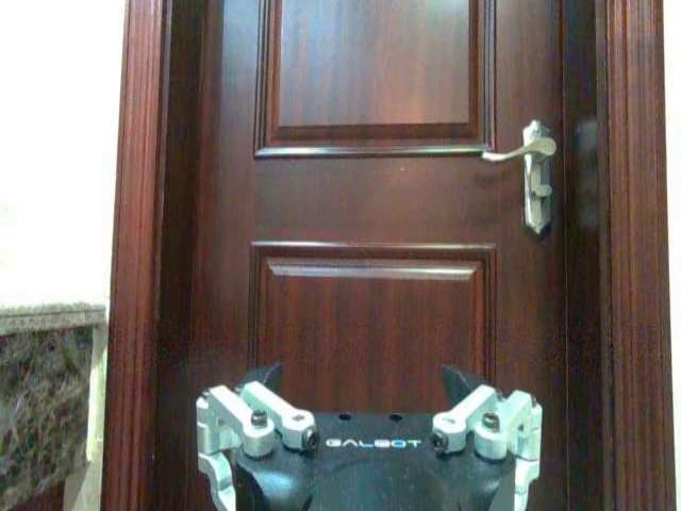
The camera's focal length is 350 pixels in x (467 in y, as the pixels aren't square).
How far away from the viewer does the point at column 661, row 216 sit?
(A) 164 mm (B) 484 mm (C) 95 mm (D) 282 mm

B

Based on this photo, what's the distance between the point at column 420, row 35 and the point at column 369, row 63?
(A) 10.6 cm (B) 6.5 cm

A

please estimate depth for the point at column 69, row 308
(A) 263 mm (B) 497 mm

B

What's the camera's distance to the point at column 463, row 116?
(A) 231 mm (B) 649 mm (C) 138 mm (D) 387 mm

B

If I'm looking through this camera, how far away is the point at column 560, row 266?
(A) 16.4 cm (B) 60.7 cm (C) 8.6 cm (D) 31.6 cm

B

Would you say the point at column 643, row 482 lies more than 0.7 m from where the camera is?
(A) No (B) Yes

A

